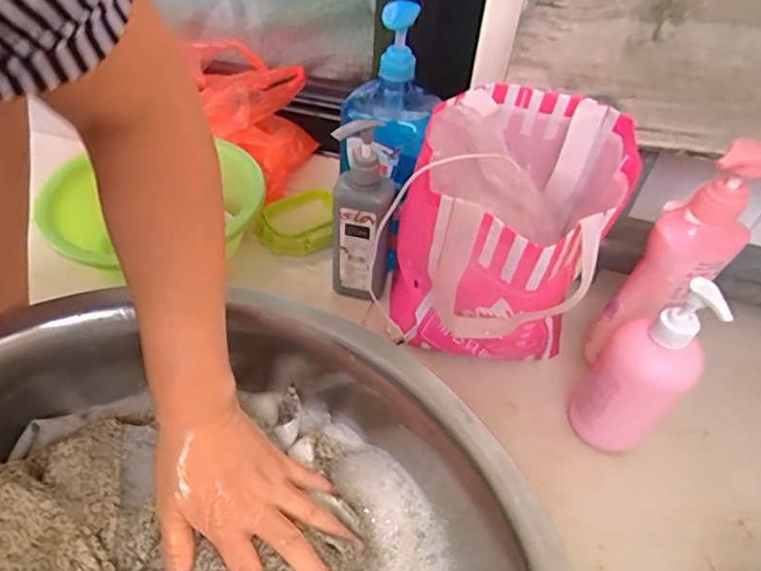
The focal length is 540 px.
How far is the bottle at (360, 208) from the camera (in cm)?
61.8
